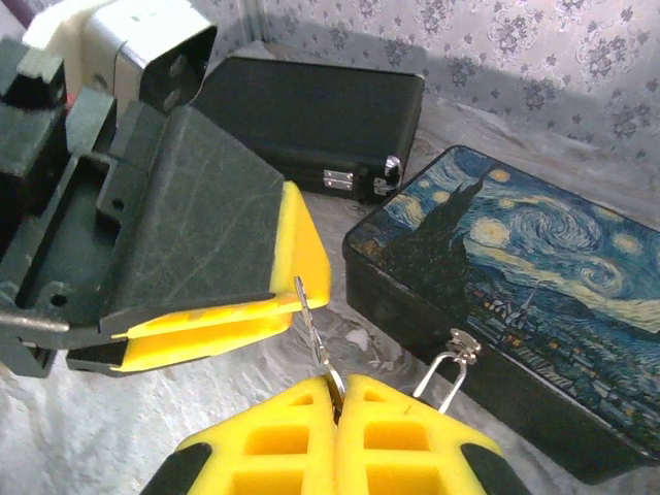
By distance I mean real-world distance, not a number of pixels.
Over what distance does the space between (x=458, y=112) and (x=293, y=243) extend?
55.5 cm

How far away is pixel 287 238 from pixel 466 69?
59.2 cm

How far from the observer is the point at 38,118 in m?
0.080

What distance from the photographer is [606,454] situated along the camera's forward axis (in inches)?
9.48

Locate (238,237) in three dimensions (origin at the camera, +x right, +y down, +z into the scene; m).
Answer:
(-0.023, -0.003, 0.100)

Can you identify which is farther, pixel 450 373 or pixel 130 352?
pixel 450 373

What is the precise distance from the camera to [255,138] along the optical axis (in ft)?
1.481

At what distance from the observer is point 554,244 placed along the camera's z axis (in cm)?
31.0

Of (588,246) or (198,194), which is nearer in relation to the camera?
(198,194)

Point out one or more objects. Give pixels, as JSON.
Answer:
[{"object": "shackle", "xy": [443, 371]}, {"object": "silver key", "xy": [307, 311]}]

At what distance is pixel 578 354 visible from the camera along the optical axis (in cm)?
25.3

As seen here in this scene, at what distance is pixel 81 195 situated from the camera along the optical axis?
0.318ft

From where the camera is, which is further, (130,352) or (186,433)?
(186,433)

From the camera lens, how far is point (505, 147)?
1.737ft

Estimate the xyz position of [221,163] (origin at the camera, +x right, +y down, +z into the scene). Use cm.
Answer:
(-2.9, -2.2, 10.5)

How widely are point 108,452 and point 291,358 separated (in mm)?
156

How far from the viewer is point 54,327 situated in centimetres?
7.9

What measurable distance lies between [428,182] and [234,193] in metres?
0.287
